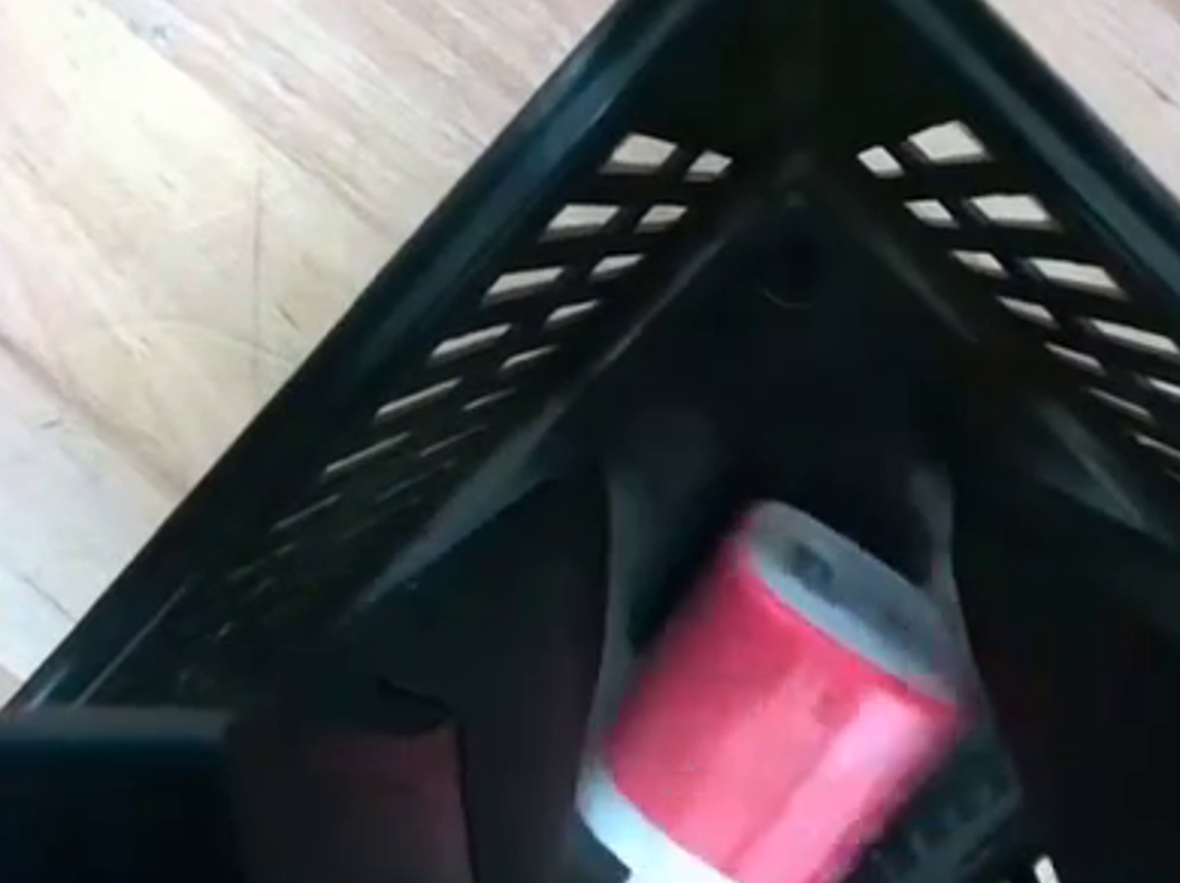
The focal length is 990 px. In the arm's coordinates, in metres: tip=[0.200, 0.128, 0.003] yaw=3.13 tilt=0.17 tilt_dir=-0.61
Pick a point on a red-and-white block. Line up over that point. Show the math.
Red-and-white block: at (791, 694)
Going straight down, the gripper lands at: (803, 511)
Gap right in the picture ≈ 0.000 m
Gap up in the picture ≈ -0.012 m
Picture right, in the arm's axes = (cos(yaw), sin(yaw)) = (cos(3.13), sin(3.13)) = (-1.000, 0.012)
Picture up, in the arm's axes = (-sin(yaw), cos(yaw)) = (-0.012, -1.000)
Move = gap right × picture right + gap up × picture up = 0.000 × (-1.000, 0.012) + (-0.012) × (-0.012, -1.000) = (0.000, 0.012) m
Target = tip + move = (0.200, 0.128) + (0.000, 0.012) = (0.200, 0.140) m
Length of the move = √(0.000² + 0.012²) = 0.012 m
Lined up to begin with (within 0.02 m)? 0.012 < 0.02, so yes
